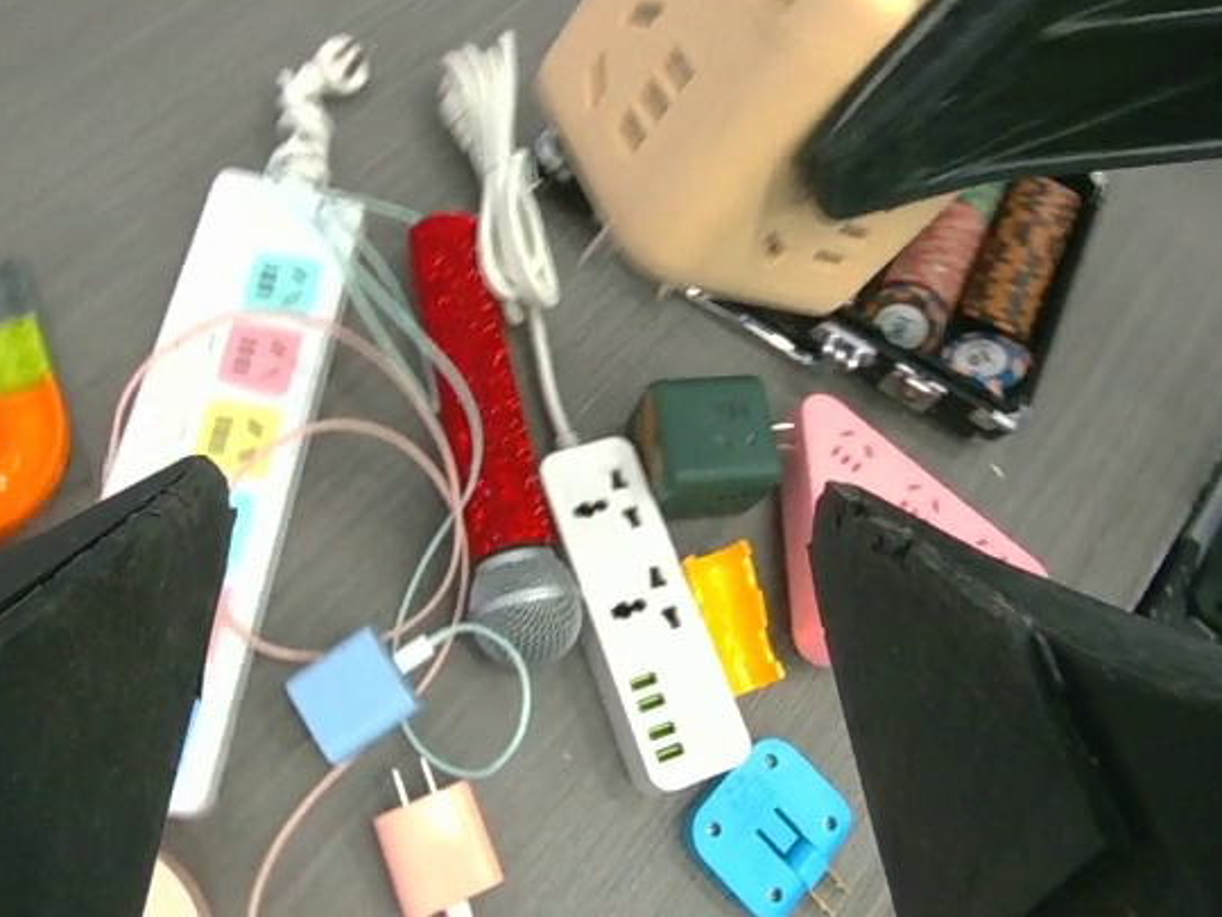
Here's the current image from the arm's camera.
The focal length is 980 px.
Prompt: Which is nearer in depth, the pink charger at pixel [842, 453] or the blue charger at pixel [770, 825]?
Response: the blue charger

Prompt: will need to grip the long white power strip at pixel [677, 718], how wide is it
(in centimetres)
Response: 5 cm

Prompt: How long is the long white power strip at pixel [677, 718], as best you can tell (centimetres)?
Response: 16 cm

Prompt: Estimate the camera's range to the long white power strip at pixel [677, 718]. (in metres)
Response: 0.43 m

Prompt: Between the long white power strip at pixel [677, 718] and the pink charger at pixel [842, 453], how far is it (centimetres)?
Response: 16 cm

